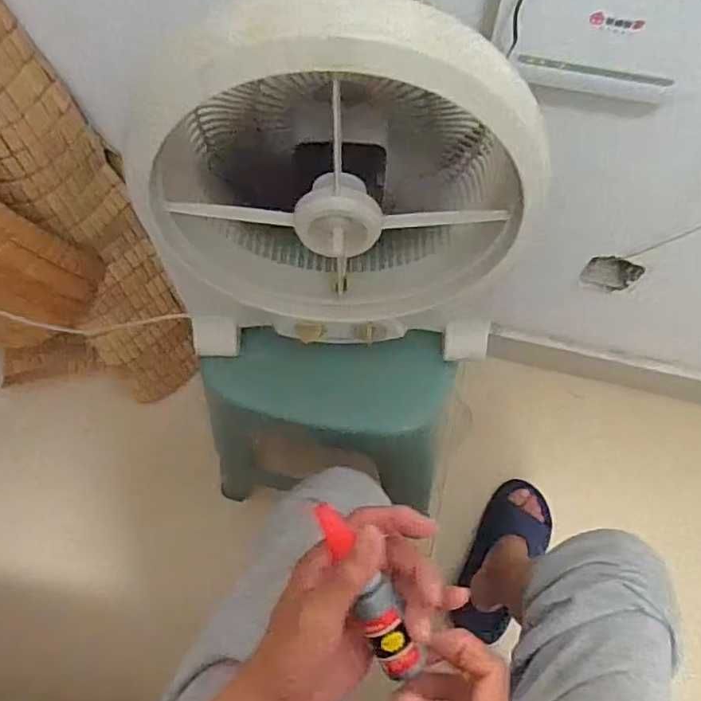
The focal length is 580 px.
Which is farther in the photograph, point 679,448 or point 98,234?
point 679,448

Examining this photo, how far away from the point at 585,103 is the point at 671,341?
2.019 ft

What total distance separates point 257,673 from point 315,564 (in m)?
0.063

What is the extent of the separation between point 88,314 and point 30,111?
0.317 metres

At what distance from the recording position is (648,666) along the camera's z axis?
0.430 metres

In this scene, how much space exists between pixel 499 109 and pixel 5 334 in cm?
98.3

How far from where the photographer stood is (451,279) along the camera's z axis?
51.0cm

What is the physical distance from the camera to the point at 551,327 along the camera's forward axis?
1115 mm

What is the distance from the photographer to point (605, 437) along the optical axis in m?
1.198

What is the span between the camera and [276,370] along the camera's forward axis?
25.18 inches

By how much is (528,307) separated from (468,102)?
0.829m

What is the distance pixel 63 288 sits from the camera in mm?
863

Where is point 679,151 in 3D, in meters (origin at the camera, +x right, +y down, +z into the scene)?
(0.353, -0.212, 0.623)

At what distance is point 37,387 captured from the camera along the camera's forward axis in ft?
3.605

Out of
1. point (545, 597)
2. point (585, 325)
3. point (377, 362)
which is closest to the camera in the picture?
point (545, 597)

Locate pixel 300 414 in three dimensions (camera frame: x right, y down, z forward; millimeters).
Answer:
(-56, 73, 655)

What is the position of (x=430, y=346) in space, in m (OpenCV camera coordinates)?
(0.087, -0.004, 0.625)

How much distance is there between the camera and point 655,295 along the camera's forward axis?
102.6 centimetres

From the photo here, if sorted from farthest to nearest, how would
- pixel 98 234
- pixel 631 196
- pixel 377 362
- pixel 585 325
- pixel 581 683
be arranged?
1. pixel 585 325
2. pixel 98 234
3. pixel 631 196
4. pixel 377 362
5. pixel 581 683

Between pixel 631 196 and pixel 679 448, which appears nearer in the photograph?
pixel 631 196

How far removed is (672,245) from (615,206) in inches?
12.70

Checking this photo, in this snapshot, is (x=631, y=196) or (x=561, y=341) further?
(x=561, y=341)

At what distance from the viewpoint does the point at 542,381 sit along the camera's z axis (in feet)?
3.913
